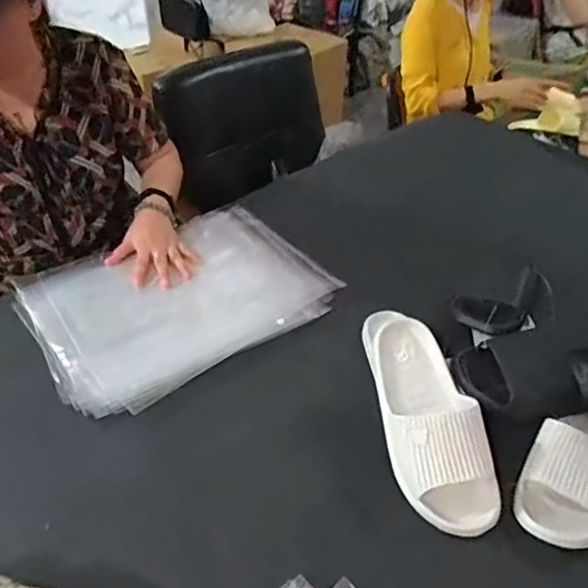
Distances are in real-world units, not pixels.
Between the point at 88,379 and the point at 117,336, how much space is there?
93 mm

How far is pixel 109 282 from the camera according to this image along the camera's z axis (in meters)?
0.954

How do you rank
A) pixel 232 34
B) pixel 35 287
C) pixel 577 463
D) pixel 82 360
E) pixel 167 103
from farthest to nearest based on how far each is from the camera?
1. pixel 232 34
2. pixel 167 103
3. pixel 35 287
4. pixel 82 360
5. pixel 577 463

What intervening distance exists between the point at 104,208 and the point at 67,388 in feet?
1.560

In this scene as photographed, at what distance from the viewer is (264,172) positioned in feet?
5.172

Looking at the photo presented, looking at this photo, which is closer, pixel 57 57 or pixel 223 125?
pixel 57 57

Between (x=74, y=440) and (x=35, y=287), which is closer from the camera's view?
(x=74, y=440)

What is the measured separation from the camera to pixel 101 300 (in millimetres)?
911

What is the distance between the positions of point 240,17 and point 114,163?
1.843m

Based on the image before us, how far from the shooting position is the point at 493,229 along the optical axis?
1452 millimetres

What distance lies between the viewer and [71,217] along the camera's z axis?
109.4 centimetres

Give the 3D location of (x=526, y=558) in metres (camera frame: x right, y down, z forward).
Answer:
(0.350, 0.396, 0.866)

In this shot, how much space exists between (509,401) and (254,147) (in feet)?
3.434

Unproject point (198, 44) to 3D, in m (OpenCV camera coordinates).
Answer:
(-0.449, -1.170, 2.691)

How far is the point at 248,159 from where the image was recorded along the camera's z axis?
5.028 feet

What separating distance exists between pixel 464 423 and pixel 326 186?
115.0cm

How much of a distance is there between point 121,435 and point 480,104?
4.932 feet

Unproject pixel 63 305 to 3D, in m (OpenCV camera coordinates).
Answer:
(-0.362, 0.017, 0.901)

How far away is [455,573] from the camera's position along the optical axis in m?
0.903

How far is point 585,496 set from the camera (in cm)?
65.1

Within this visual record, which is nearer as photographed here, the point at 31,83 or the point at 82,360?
the point at 82,360

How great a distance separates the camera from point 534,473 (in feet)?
2.197

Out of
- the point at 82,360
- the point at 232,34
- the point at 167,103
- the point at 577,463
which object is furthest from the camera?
the point at 232,34
